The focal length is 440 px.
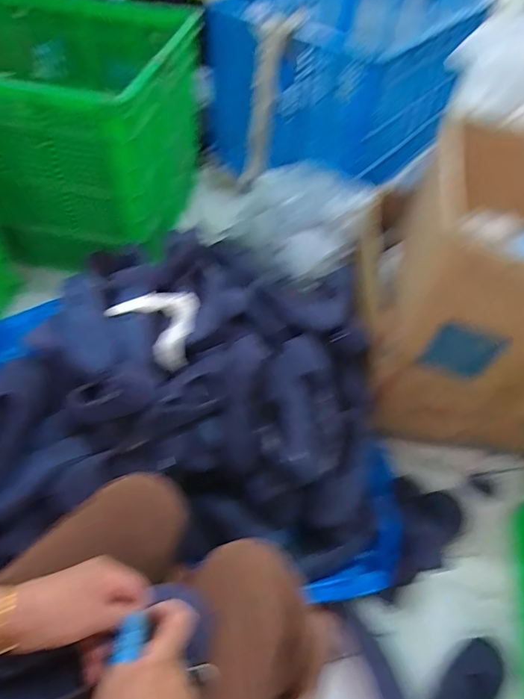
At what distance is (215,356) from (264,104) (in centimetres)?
113.4

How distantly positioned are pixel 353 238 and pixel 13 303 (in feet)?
3.430

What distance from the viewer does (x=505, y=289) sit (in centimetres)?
71.5

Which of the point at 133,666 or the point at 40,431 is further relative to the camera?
the point at 40,431

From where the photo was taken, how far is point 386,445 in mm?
1158

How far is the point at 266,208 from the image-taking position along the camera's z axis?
1508 millimetres

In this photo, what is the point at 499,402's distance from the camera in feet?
2.982

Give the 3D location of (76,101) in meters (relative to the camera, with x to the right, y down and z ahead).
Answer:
(-0.437, -0.573, 1.070)

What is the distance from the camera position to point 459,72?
188.0cm

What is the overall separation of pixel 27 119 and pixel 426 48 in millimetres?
1244

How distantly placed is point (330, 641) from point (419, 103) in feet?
5.991

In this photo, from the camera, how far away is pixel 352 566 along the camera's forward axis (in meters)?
0.881

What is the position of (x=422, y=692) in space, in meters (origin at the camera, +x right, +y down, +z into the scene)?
(0.297, 0.637, 0.770)

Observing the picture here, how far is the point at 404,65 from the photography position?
4.919 feet

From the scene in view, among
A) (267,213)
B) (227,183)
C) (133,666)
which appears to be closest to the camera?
(133,666)

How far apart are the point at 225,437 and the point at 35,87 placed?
2.992 feet

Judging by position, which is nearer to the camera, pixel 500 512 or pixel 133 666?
pixel 133 666

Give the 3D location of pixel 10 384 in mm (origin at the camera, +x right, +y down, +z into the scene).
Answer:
(-498, 73, 846)

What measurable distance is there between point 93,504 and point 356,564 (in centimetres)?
61.8

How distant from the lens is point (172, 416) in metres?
0.800

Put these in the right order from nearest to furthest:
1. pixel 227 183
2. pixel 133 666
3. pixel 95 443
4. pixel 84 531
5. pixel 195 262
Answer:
1. pixel 133 666
2. pixel 84 531
3. pixel 95 443
4. pixel 195 262
5. pixel 227 183

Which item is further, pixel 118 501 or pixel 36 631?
pixel 118 501

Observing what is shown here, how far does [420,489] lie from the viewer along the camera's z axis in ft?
3.364
